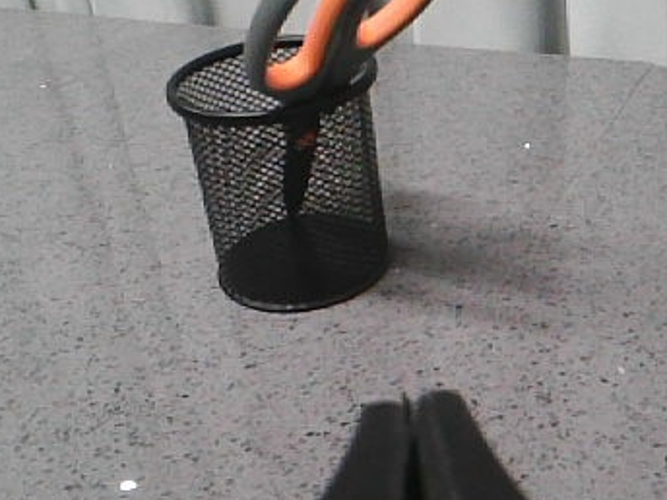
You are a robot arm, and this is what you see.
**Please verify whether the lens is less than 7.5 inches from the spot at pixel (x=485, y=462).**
yes

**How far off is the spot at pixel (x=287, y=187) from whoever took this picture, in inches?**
roughly 15.3 inches

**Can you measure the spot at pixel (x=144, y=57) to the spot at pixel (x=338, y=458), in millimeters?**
roughly 468 millimeters

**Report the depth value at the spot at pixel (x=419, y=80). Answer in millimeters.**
roughly 624 millimeters

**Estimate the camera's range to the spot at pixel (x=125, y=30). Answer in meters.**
roughly 0.788 meters

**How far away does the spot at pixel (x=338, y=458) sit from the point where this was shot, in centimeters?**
roughly 34.1 centimeters

